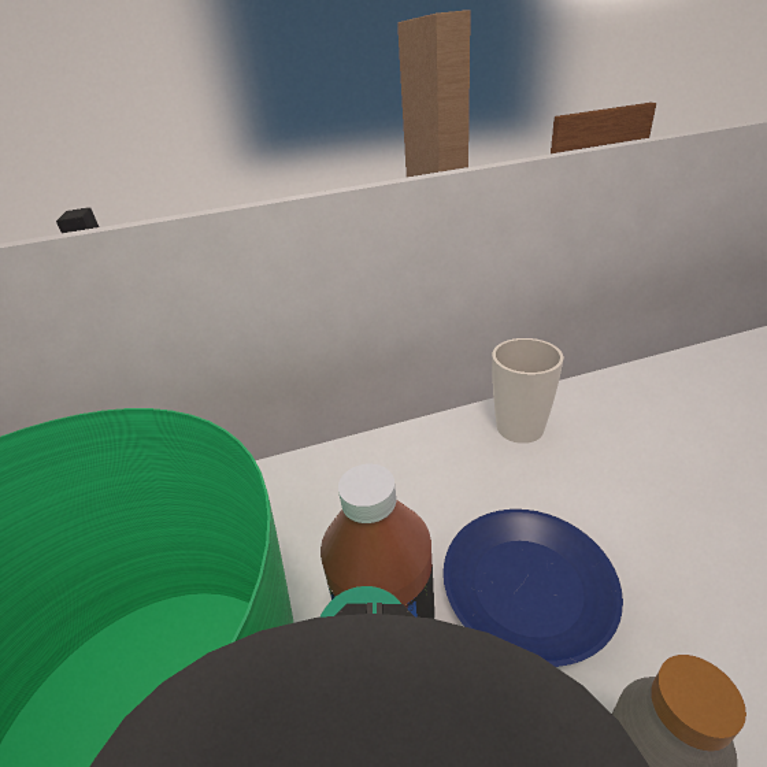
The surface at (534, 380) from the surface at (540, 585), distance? 0.18 metres
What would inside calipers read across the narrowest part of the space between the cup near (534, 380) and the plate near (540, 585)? 0.10 metres
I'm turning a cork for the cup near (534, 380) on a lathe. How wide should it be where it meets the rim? 0.06 metres
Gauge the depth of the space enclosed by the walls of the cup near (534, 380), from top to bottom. 0.09 metres
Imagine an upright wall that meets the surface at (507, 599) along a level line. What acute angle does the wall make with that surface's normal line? 0 deg
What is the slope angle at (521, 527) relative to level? 26 deg
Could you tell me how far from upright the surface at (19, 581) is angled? 5 deg
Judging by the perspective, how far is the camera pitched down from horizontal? 35 deg
